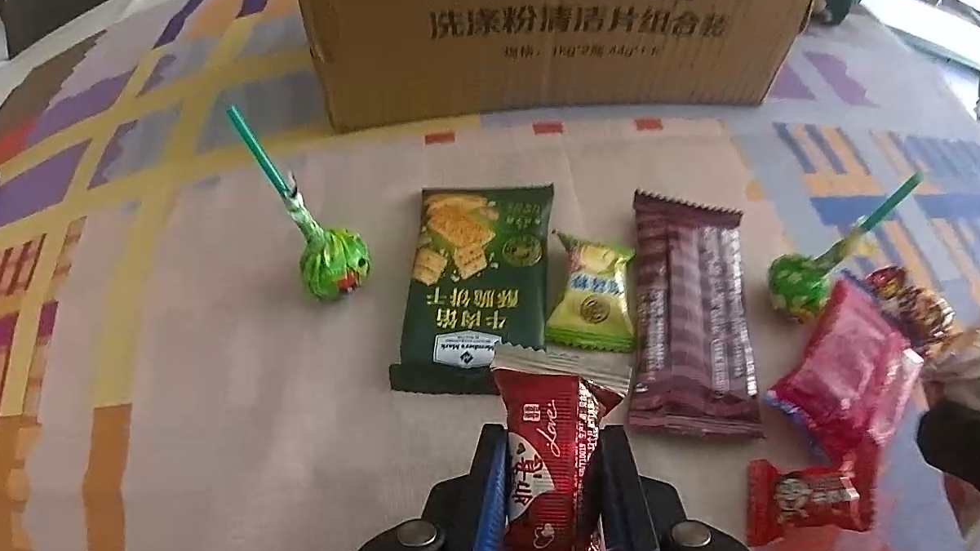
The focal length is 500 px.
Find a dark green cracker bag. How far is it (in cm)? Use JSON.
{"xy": [477, 281], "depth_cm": 16.7}
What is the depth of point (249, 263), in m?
0.177
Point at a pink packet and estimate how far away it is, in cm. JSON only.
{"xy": [844, 387], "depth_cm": 15.1}
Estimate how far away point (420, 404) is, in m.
0.155
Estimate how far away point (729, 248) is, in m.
0.188
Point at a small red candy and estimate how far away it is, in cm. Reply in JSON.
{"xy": [804, 493], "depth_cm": 13.4}
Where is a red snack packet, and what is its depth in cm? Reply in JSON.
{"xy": [555, 477], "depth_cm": 11.1}
